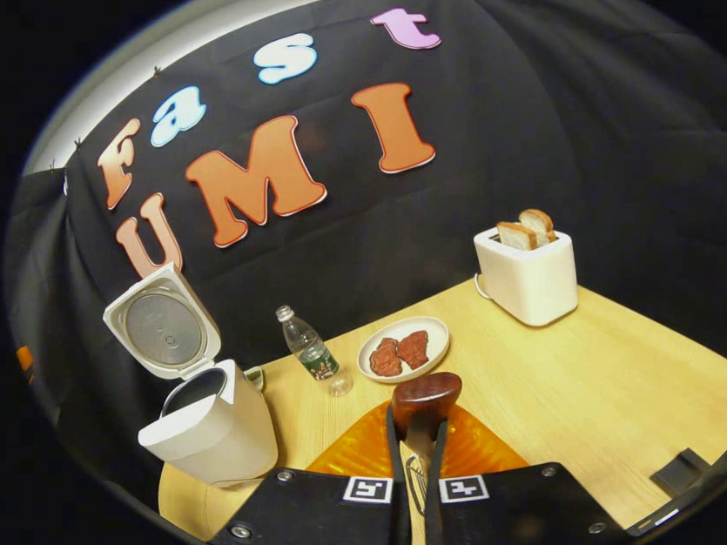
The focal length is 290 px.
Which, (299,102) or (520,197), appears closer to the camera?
(299,102)

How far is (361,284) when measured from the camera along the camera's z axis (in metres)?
0.789

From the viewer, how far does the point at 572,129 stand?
56.8 centimetres

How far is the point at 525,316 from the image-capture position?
414 mm

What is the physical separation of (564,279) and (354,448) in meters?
0.432

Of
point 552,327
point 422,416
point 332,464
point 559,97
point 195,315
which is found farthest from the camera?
point 559,97

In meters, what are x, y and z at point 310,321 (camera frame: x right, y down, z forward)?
(-0.162, 0.164, 0.814)

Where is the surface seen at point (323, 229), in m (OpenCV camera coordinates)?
(-0.109, -0.129, 0.734)

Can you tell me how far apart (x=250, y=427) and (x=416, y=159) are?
767 mm

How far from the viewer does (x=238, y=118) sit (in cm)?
61.7

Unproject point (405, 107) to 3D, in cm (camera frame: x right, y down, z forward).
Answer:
(9.1, -51.2, 63.3)

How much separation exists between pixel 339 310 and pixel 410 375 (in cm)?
40.5

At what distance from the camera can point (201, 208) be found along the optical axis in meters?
0.688

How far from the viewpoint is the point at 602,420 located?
0.187 metres

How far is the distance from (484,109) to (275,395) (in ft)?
3.359

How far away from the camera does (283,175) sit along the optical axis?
677mm

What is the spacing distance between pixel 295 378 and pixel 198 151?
2.467 feet

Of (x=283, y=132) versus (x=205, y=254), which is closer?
(x=283, y=132)

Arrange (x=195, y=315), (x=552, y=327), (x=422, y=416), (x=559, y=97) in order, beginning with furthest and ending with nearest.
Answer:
(x=559, y=97) → (x=195, y=315) → (x=552, y=327) → (x=422, y=416)

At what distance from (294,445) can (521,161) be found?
97.0 centimetres

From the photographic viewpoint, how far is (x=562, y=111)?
56.1 cm

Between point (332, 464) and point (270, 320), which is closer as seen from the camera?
point (332, 464)

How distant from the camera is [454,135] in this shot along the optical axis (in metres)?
0.657
